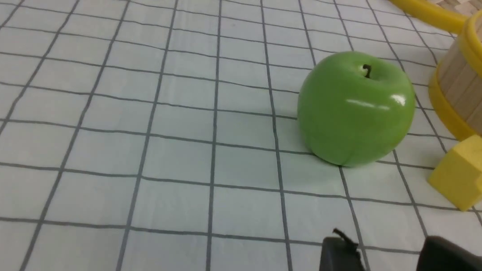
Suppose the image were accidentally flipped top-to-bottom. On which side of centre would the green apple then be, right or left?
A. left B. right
B. right
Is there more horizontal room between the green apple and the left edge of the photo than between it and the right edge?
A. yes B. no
A. yes
